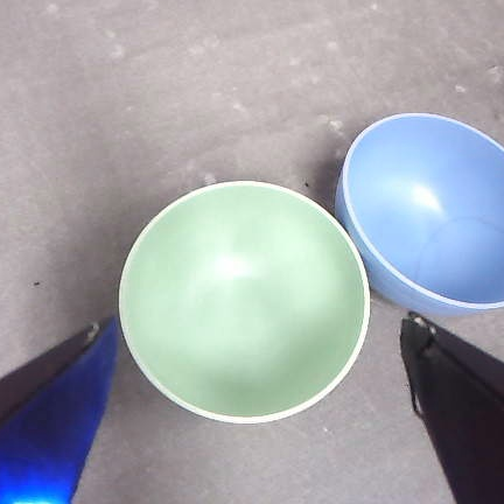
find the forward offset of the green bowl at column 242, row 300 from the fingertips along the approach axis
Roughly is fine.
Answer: 24 centimeters
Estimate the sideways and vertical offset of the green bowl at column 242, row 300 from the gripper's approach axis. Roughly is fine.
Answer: Left by 1 centimeter, then down by 12 centimeters
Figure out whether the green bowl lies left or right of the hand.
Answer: Left
